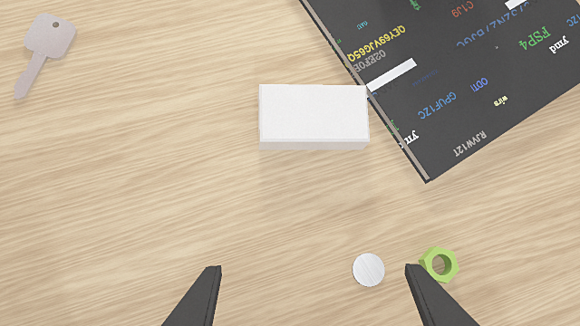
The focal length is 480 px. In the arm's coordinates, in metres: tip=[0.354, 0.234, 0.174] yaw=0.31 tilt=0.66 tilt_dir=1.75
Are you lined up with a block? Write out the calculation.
Block: pixel (313, 117)
Spot straight below the gripper: (287, 271)
Error right in the image ≈ 0.015 m
Error up in the image ≈ 0.090 m
Image right, in the arm's axes = (cos(yaw), sin(yaw)) = (cos(0.31), sin(0.31)) = (0.952, 0.305)
Image up, in the arm's axes = (-sin(yaw), cos(yaw)) = (-0.305, 0.952)
Move = error right × image right + error up × image up = 0.015 × (0.952, 0.305) + 0.090 × (-0.305, 0.952) = (-0.013, 0.090) m
Target = tip + move = (0.354, 0.234) + (-0.013, 0.090) = (0.341, 0.324) m
Length of the move = √((-0.013)² + 0.090²) = 0.091 m
Lined up (within 0.02 m)? 0.091 ≥ 0.02, so no
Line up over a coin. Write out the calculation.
Coin: pixel (368, 270)
Spot straight below the gripper: (287, 271)
Error right in the image ≈ 0.049 m
Error up in the image ≈ 0.000 m
Image right, in the arm's axes = (cos(yaw), sin(yaw)) = (cos(0.31), sin(0.31)) = (0.952, 0.305)
Image up, in the arm's axes = (-sin(yaw), cos(yaw)) = (-0.305, 0.952)
Move = error right × image right + error up × image up = 0.049 × (0.952, 0.305) + 0.000 × (-0.305, 0.952) = (0.047, 0.015) m
Target = tip + move = (0.354, 0.234) + (0.047, 0.015) = (0.401, 0.249) m
Length of the move = √(0.047² + 0.015²) = 0.049 m
Lined up to begin with (within 0.02 m)? 0.049 ≥ 0.02, so no
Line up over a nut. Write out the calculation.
Nut: pixel (448, 262)
Spot straight below the gripper: (287, 271)
Error right in the image ≈ 0.098 m
Error up in the image ≈ 0.004 m
Image right, in the arm's axes = (cos(yaw), sin(yaw)) = (cos(0.31), sin(0.31)) = (0.952, 0.305)
Image up, in the arm's axes = (-sin(yaw), cos(yaw)) = (-0.305, 0.952)
Move = error right × image right + error up × image up = 0.098 × (0.952, 0.305) + 0.004 × (-0.305, 0.952) = (0.092, 0.034) m
Target = tip + move = (0.354, 0.234) + (0.092, 0.034) = (0.446, 0.268) m
Length of the move = √(0.092² + 0.034²) = 0.098 m
Lined up to begin with (within 0.02 m)? 0.098 ≥ 0.02, so no
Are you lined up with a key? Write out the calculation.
Key: pixel (44, 48)
Spot straight below the gripper: (287, 271)
Error right in the image ≈ -0.149 m
Error up in the image ≈ 0.137 m
Image right, in the arm's axes = (cos(yaw), sin(yaw)) = (cos(0.31), sin(0.31)) = (0.952, 0.305)
Image up, in the arm's axes = (-sin(yaw), cos(yaw)) = (-0.305, 0.952)
Move = error right × image right + error up × image up = -0.149 × (0.952, 0.305) + 0.137 × (-0.305, 0.952) = (-0.184, 0.085) m
Target = tip + move = (0.354, 0.234) + (-0.184, 0.085) = (0.170, 0.319) m
Length of the move = √((-0.184)² + 0.085²) = 0.203 m
Lined up (within 0.02 m)? 0.203 ≥ 0.02, so no
